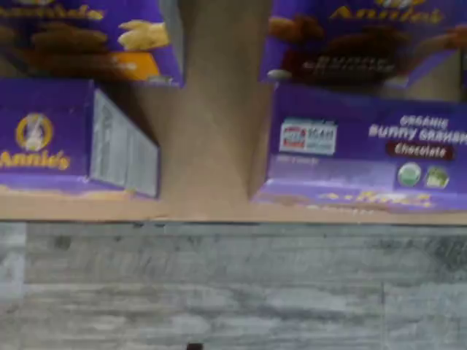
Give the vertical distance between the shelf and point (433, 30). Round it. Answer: 5 inches
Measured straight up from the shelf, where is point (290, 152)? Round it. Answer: 8 inches
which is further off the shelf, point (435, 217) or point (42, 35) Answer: point (42, 35)
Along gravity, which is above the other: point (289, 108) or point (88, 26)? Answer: point (289, 108)
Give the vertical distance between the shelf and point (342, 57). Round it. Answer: 3 inches
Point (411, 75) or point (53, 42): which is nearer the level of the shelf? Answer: point (411, 75)
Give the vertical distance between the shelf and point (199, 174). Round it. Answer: 0 inches
